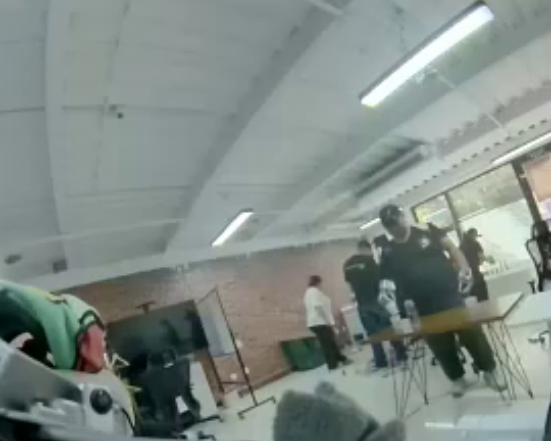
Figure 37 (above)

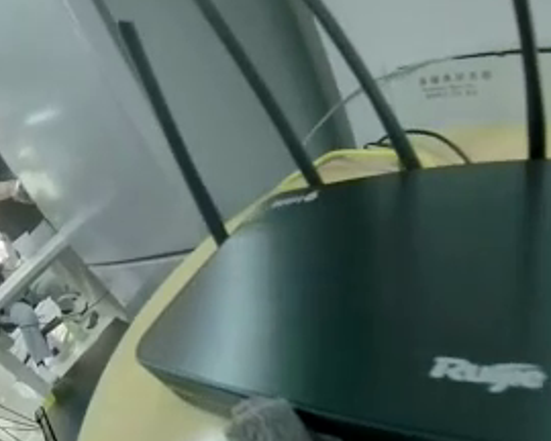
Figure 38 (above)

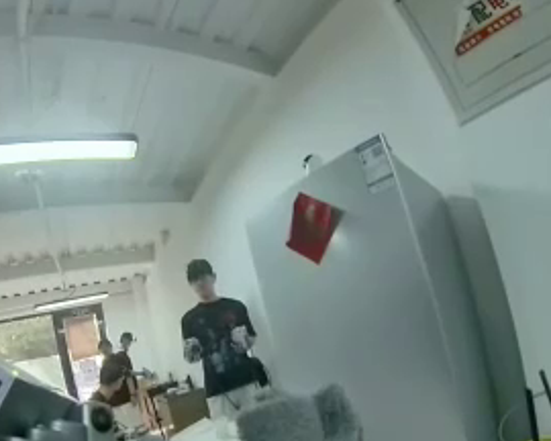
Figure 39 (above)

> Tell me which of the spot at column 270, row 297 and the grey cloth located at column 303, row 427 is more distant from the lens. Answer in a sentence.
The spot at column 270, row 297 is more distant.
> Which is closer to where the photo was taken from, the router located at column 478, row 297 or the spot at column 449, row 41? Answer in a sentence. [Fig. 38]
I'd say the router located at column 478, row 297.
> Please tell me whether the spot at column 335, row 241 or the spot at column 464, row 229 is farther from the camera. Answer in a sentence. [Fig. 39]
The spot at column 464, row 229 is further away.
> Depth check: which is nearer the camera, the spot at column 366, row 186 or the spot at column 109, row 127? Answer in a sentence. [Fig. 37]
The spot at column 109, row 127 is nearer the lens.
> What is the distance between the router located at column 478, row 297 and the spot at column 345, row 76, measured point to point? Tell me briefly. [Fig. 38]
Straight line: 1.7 feet.
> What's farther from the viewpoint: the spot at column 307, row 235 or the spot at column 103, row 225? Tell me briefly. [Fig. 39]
The spot at column 103, row 225, by depth.
